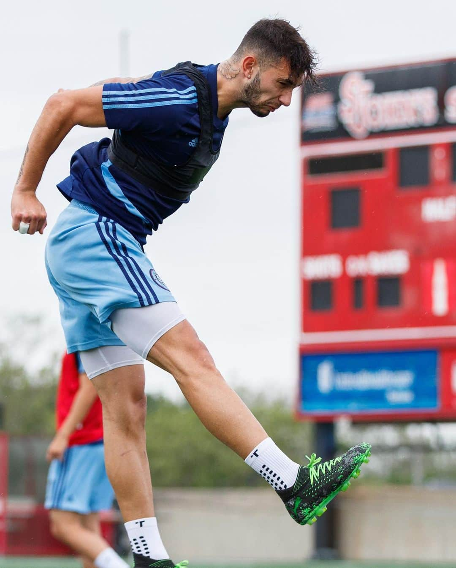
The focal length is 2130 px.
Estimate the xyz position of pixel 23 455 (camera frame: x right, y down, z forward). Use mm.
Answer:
(-3173, 2662, 33062)

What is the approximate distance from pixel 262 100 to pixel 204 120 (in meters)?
0.22

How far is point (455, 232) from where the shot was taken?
26.9m

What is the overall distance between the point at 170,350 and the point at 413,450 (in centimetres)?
5227

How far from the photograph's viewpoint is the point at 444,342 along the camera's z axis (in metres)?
27.0

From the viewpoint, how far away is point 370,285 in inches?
1097

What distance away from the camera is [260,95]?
7297 mm

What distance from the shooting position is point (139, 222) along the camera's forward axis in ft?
24.8

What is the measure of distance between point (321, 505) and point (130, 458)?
1082 millimetres

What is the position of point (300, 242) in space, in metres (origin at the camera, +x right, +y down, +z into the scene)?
(0.98, -0.57, 28.80)

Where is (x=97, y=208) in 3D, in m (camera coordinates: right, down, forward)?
(-0.46, -0.27, 7.54)

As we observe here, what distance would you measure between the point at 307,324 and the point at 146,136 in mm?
21638

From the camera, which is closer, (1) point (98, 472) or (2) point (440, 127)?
(1) point (98, 472)

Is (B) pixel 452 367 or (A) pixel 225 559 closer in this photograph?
(B) pixel 452 367

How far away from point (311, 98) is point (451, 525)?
28.6 feet

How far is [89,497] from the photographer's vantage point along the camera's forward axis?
1173 cm

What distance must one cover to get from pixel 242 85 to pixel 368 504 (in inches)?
1119

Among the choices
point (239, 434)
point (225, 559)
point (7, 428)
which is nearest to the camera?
point (239, 434)

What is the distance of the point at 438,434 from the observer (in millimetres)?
62219

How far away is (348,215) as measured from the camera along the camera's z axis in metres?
28.5

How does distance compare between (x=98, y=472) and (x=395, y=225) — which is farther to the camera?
(x=395, y=225)

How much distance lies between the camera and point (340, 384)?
2908cm

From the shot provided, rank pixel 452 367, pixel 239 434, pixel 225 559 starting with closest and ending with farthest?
pixel 239 434 < pixel 452 367 < pixel 225 559
